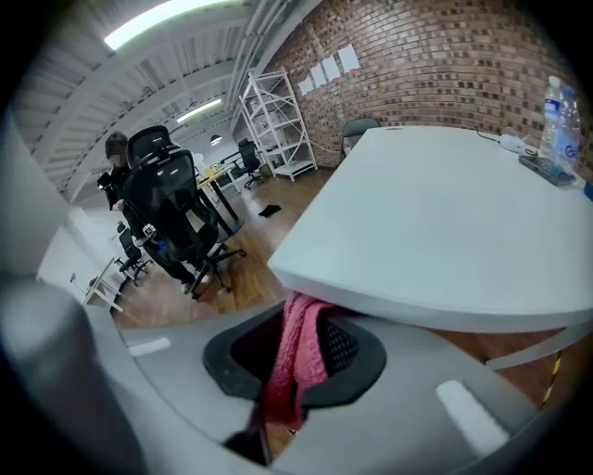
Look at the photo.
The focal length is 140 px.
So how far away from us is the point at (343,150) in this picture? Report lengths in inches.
It's 56.4 inches away.
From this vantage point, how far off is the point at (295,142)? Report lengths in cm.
Maybe 265.9 centimetres.
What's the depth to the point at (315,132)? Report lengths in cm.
I'd estimate 206.4 centimetres.
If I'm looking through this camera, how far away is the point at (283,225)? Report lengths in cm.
Roughly 153.1 centimetres.
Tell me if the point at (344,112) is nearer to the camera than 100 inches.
Yep
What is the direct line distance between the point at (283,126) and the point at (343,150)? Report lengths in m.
Looks like 1.669 metres.
